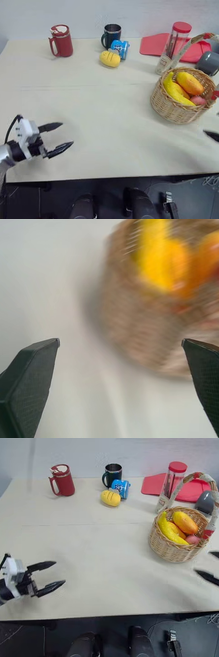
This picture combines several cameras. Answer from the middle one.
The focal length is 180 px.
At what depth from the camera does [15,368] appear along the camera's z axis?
64mm

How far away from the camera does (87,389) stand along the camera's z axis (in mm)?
194

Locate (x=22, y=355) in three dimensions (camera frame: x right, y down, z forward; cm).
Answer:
(-3.4, 1.1, 7.1)

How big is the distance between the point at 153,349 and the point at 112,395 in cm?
6.9

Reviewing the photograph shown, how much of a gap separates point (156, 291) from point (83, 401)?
13.1 cm

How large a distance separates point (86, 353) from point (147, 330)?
9.0 centimetres

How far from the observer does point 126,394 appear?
7.73 inches

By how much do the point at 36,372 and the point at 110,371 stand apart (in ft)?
0.474

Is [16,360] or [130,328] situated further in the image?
[130,328]

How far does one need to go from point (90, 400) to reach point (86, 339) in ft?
0.249

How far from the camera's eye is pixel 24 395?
0.205 feet

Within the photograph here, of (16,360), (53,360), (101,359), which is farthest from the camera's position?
(101,359)

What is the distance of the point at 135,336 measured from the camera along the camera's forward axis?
0.587 ft

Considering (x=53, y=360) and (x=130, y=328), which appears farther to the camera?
(x=130, y=328)

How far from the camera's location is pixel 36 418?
7.3cm

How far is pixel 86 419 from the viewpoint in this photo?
17.7 centimetres

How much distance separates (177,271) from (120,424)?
0.170m

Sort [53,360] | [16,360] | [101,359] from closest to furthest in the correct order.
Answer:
[16,360]
[53,360]
[101,359]

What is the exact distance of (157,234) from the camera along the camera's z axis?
7.93 inches

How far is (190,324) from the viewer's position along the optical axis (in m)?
0.129

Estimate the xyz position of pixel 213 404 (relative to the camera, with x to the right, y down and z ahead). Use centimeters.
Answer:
(4.3, 3.1, 7.4)

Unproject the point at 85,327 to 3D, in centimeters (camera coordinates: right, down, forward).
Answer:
(-3.2, -0.1, 24.1)

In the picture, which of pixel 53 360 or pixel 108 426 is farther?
pixel 108 426
